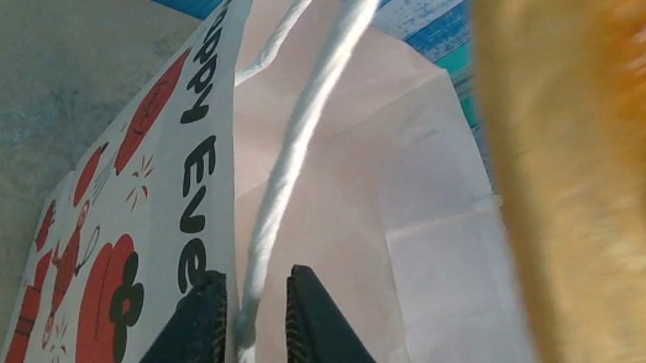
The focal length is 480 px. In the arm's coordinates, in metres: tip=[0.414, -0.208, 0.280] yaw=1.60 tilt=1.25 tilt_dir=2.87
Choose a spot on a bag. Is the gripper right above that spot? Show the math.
Bag: at (393, 215)
Spot straight below the gripper: (123, 346)
Gap right in the image ~ 0.126 m
Gap up in the image ~ 0.077 m
Image right, in the arm's axes = (cos(yaw), sin(yaw)) = (cos(1.60), sin(1.60)) = (-0.029, 1.000)
Image up, in the arm's axes = (-sin(yaw), cos(yaw)) = (-1.000, -0.029)
Move = gap right * image right + gap up * image up = 0.126 * (-0.029, 1.000) + 0.077 * (-1.000, -0.029) = (-0.081, 0.124) m
New position = tip + move = (0.414, -0.208) + (-0.081, 0.124) = (0.333, -0.084) m
Distance to move = sqrt((-0.081)**2 + 0.124**2) = 0.148 m
Lined up (within 0.02 m)? 0.148 >= 0.02, so no
